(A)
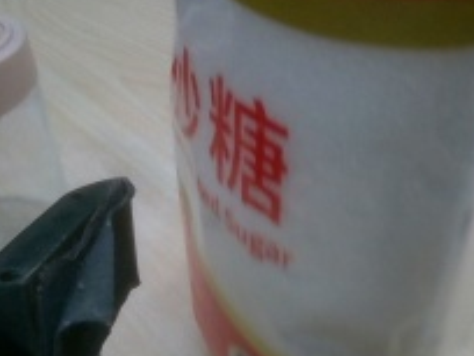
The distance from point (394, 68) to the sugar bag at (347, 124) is 1 centimetre.
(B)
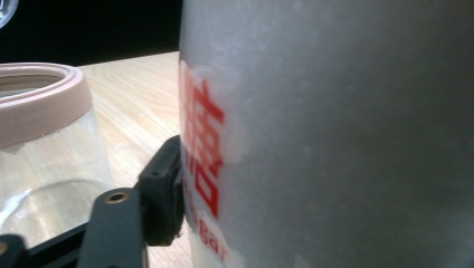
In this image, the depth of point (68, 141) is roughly 12 centimetres.
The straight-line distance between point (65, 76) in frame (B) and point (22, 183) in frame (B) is 6 centimetres.
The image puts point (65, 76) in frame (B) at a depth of 13 centimetres.
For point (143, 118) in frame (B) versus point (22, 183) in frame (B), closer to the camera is point (22, 183) in frame (B).
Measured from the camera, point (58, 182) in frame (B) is 12 centimetres away.
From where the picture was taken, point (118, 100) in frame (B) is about 34 centimetres away.
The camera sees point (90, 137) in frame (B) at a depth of 13 centimetres.
